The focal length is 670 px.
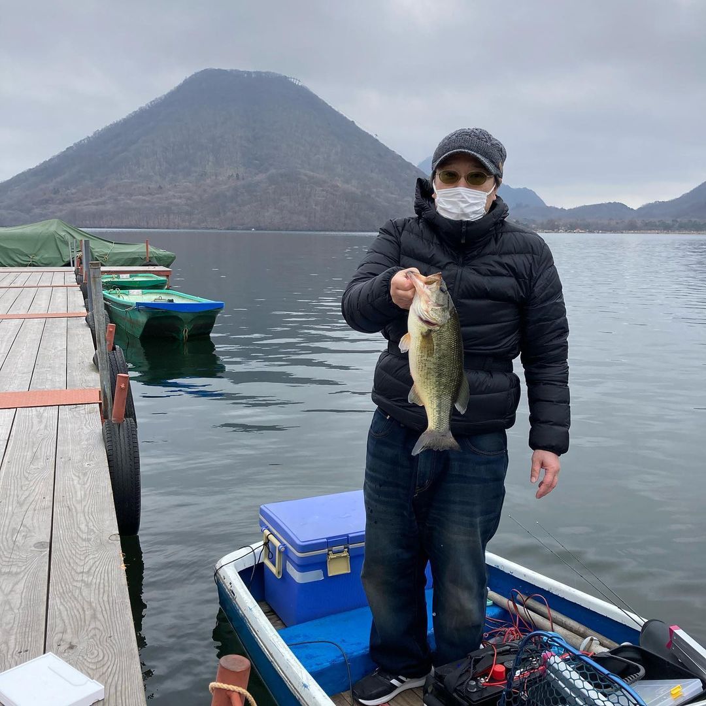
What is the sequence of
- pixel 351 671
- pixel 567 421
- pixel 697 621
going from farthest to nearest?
pixel 697 621, pixel 351 671, pixel 567 421

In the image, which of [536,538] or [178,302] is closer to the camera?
[536,538]

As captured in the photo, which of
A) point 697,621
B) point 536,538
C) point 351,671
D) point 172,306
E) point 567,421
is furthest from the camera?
point 172,306

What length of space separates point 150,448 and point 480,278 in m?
8.72

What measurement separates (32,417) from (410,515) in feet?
17.1

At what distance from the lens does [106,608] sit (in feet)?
12.3

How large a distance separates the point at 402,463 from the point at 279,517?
1.91 metres

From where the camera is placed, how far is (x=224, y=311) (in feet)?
92.5

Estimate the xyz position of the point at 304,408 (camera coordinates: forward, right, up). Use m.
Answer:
(13.46, -0.98, -1.12)

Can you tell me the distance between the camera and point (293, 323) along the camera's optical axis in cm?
2527

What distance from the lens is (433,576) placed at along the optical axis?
12.0 feet

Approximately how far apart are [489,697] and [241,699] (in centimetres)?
138

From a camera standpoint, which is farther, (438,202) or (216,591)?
(216,591)

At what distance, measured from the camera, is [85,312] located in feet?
47.7

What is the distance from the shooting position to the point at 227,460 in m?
10.5

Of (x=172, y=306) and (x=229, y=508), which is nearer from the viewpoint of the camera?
(x=229, y=508)

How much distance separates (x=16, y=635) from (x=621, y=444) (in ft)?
33.5

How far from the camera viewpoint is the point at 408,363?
344 cm

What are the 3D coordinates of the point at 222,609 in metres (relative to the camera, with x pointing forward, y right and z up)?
(5.93, -1.16, -2.29)

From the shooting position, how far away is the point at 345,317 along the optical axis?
3621 mm

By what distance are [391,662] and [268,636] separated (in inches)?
32.5

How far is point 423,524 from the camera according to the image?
3.59 metres

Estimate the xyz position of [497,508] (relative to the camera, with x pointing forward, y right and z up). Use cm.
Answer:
(362, 79, -85)
